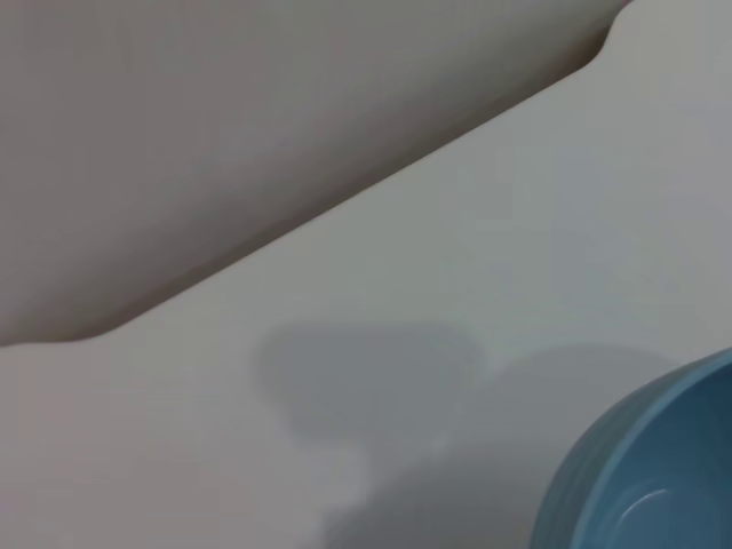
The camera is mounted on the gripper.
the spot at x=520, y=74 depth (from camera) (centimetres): 44.6
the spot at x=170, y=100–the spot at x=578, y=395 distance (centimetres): 22.0
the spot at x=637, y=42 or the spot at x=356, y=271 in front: spot at x=356, y=271
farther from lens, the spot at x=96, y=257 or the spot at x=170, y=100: spot at x=96, y=257
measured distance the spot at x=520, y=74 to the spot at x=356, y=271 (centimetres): 18.9
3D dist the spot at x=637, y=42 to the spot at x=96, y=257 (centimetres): 33.1
